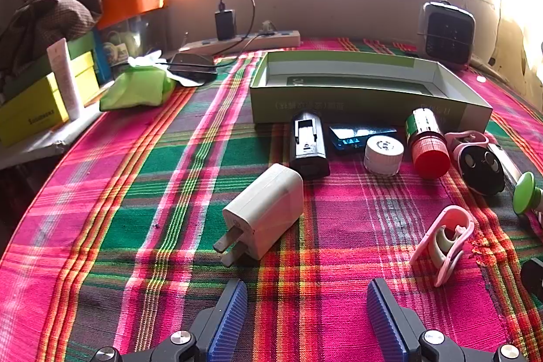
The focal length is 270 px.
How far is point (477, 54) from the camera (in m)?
0.554
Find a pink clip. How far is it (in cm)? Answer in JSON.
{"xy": [444, 241], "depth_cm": 13.0}
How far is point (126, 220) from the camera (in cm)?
15.7
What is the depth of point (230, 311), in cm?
9.3
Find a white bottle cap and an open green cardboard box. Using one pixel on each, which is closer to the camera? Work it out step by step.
White bottle cap: at (383, 155), depth ≈ 17.3 cm
Open green cardboard box: at (367, 106), depth ≈ 22.1 cm
Compare the depths: 17.3 < 22.1
Closer to the camera: white bottle cap
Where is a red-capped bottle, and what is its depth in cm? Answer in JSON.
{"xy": [427, 141], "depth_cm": 17.2}
